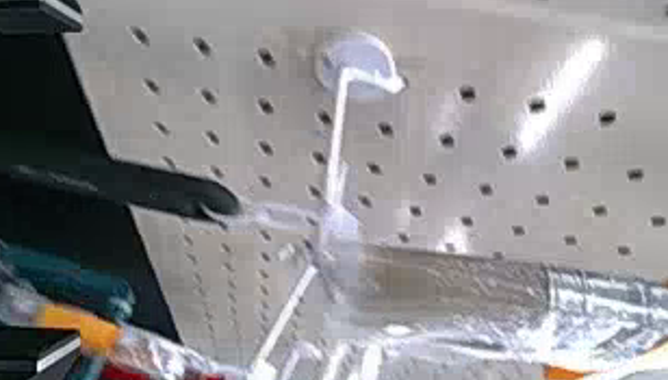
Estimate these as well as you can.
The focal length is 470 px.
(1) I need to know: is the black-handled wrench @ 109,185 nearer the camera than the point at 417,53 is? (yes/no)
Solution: yes
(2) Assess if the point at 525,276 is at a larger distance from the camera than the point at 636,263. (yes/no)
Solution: no
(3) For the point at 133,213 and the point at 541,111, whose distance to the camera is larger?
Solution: the point at 133,213
